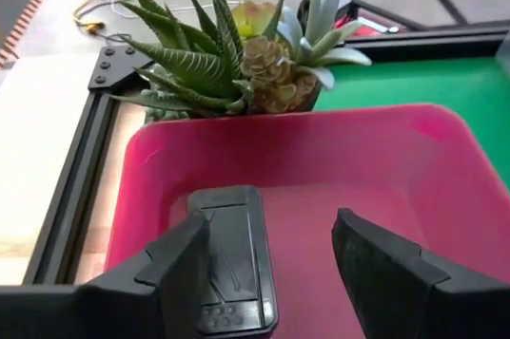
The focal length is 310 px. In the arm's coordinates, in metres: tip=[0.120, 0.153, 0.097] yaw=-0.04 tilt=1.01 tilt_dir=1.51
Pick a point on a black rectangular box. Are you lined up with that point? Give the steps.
Black rectangular box: pixel (234, 254)
Where the gripper would land if it went straight down: (266, 242)
Offset right in the picture ≈ -0.013 m
Offset up in the picture ≈ -0.005 m
Picture right, in the arm's axes = (cos(yaw), sin(yaw)) = (cos(-0.04), sin(-0.04)) = (0.999, -0.040)
Picture up, in the arm's axes = (-sin(yaw), cos(yaw)) = (0.040, 0.999)
Move = offset right × picture right + offset up × picture up = -0.013 × (0.999, -0.040) + (-0.005) × (0.040, 0.999) = (-0.013, -0.004) m
Goal = tip + move = (0.120, 0.153) + (-0.013, -0.004) = (0.107, 0.149) m
Distance to move = √((-0.013)² + (-0.004)²) = 0.014 m
Lined up (within 0.02 m)? 0.014 < 0.02, so yes
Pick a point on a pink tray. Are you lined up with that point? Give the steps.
Pink tray: pixel (467, 169)
Where the gripper would land if it went straight down: (266, 242)
Offset right in the picture ≈ 0.117 m
Offset up in the picture ≈ 0.054 m
Picture right, in the arm's axes = (cos(yaw), sin(yaw)) = (cos(-0.04), sin(-0.04)) = (0.999, -0.040)
Picture up, in the arm's axes = (-sin(yaw), cos(yaw)) = (0.040, 0.999)
Move = offset right × picture right + offset up × picture up = 0.117 × (0.999, -0.040) + 0.054 × (0.040, 0.999) = (0.119, 0.049) m
Goal = tip + move = (0.120, 0.153) + (0.119, 0.049) = (0.239, 0.202) m
Distance to move = √(0.119² + 0.049²) = 0.129 m
Lined up (within 0.02 m)? 0.129 ≥ 0.02, so no
